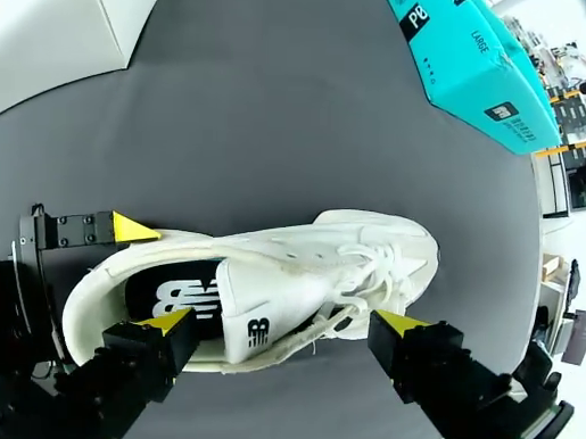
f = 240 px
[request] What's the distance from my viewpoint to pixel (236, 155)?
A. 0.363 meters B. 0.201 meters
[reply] B
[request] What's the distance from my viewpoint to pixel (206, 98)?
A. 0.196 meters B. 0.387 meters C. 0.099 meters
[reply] A
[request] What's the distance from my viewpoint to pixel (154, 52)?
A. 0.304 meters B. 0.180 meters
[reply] B
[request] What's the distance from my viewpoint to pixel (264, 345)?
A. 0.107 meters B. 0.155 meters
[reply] A
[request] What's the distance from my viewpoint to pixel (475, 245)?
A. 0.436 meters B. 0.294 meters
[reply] B
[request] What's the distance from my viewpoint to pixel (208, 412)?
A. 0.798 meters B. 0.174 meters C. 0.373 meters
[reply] B
